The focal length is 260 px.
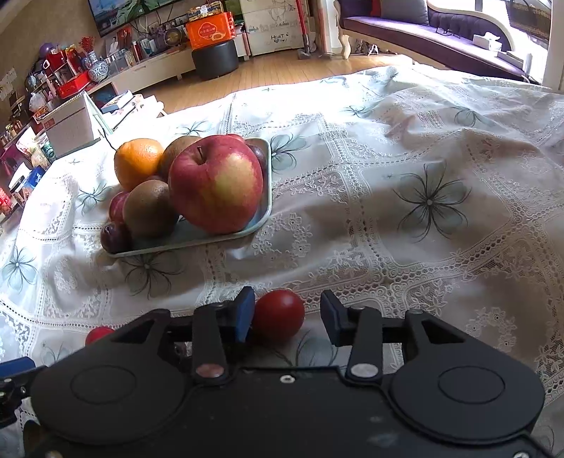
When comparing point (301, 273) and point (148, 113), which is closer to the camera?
point (301, 273)

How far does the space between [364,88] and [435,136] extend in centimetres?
31.6

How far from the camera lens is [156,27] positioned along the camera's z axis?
2.00 metres

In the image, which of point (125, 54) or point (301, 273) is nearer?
point (301, 273)

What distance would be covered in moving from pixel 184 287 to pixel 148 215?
0.07 metres

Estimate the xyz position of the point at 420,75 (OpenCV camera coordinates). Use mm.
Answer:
(264, -314, 410)

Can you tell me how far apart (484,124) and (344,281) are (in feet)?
0.84

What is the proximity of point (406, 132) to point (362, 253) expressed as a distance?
0.518 feet

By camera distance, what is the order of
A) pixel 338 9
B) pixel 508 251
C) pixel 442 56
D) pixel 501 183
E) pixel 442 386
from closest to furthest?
pixel 442 386 → pixel 508 251 → pixel 501 183 → pixel 442 56 → pixel 338 9

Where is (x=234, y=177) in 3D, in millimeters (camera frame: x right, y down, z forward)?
(-37, -37, 175)

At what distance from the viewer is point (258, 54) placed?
7.053 ft

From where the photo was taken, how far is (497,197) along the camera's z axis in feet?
0.55

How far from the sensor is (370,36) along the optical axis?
50.07 inches

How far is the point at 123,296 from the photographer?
0.720 feet

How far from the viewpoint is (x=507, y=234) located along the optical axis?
0.15 metres

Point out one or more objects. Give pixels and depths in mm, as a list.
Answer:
- white cabinet door (278, 31): 1982 mm
- orange box (210, 30): 1640 mm

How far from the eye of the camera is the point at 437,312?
0.15m

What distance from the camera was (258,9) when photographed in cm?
179.0
